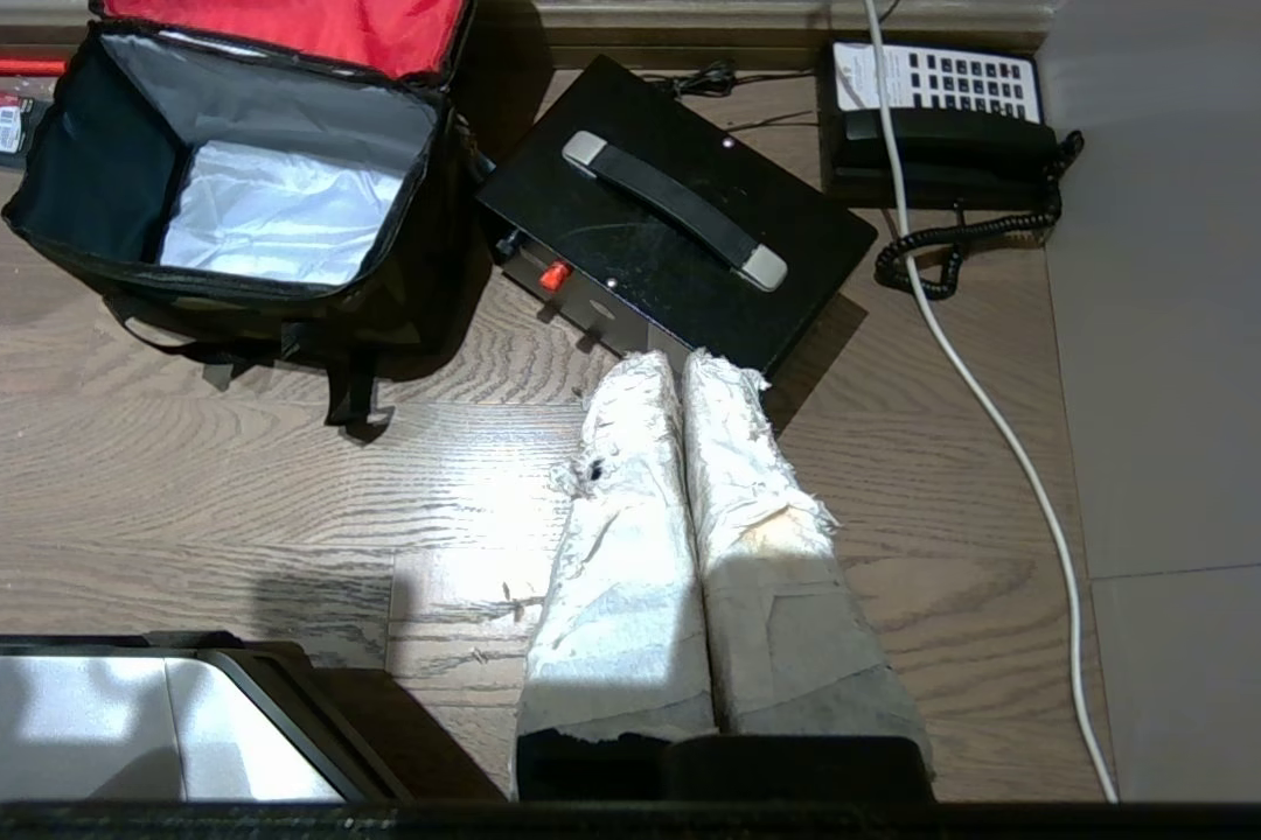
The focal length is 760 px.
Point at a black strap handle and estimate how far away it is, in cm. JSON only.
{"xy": [600, 159], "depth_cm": 58.7}
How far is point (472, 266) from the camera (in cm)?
73.0
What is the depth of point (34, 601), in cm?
66.1
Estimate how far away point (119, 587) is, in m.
0.663
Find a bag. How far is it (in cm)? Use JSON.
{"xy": [242, 194], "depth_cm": 74.9}
